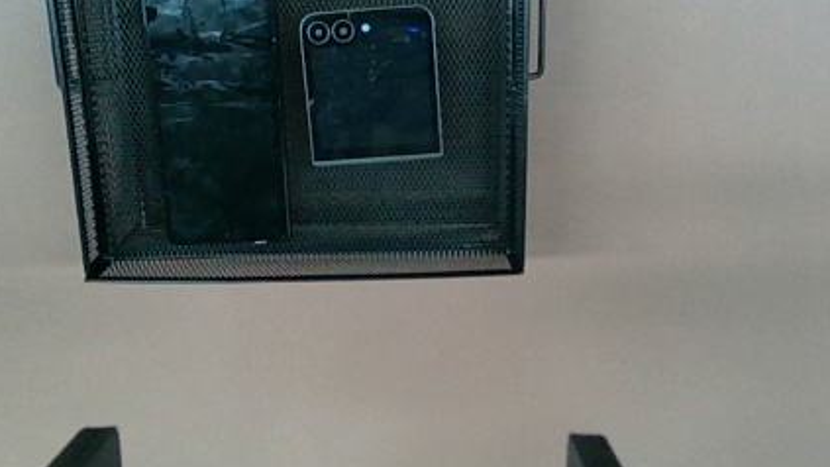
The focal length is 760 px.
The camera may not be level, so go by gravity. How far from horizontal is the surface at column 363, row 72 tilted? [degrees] 2 deg
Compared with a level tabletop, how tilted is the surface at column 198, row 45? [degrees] 3 deg
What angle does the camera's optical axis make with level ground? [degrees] 72 deg
